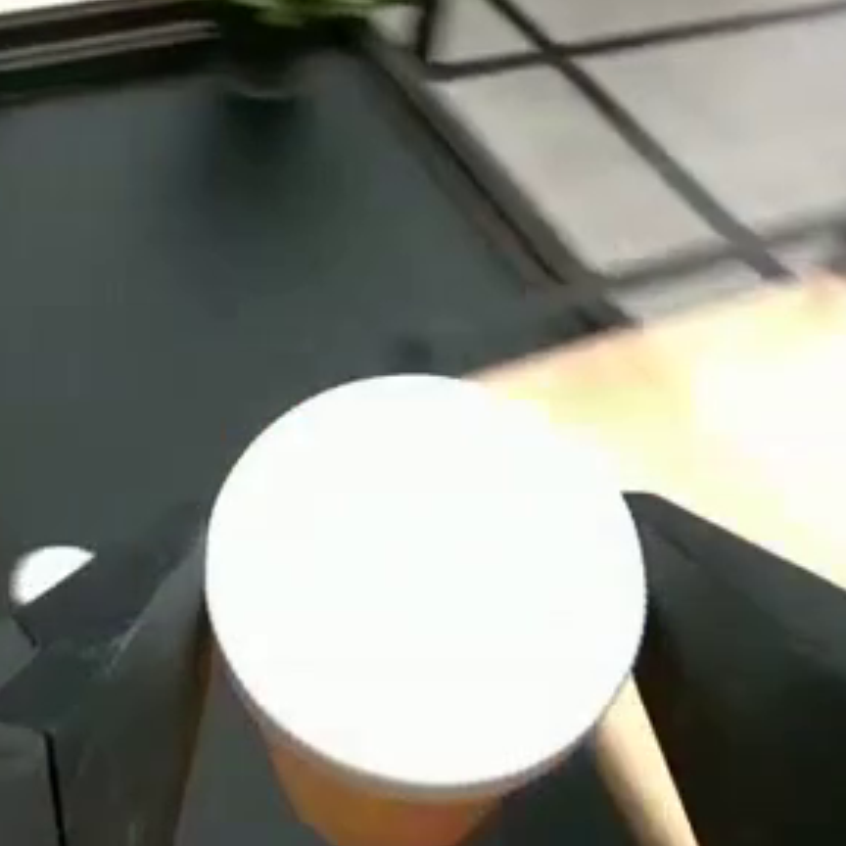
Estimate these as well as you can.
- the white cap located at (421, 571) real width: 0.043 meters
